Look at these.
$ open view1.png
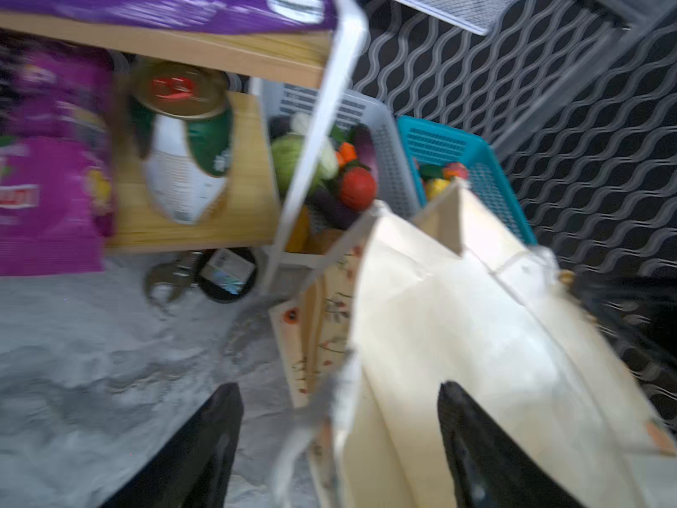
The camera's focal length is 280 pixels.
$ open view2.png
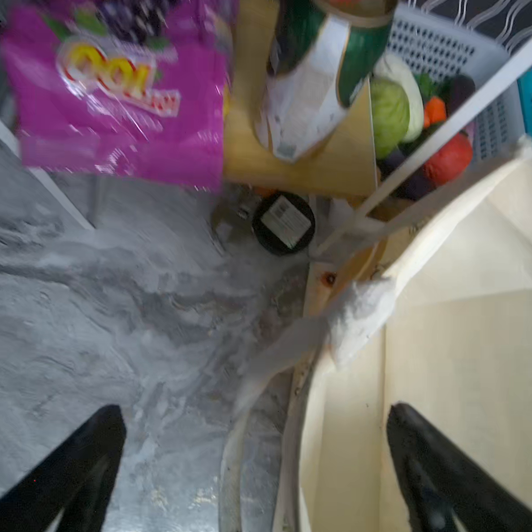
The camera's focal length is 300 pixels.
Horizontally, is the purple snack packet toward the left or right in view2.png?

Left

